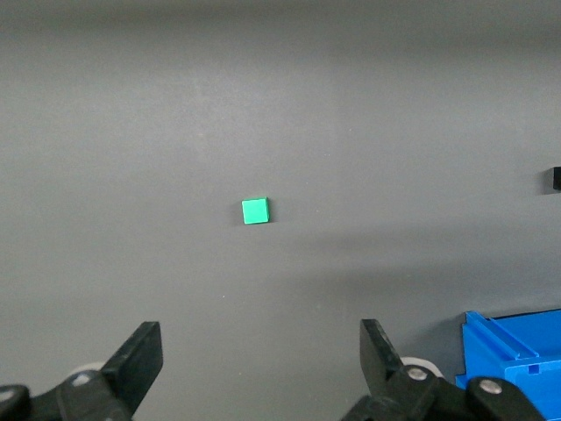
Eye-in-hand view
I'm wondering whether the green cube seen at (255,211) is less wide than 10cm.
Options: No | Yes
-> Yes
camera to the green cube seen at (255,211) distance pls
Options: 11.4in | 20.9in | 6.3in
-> 20.9in
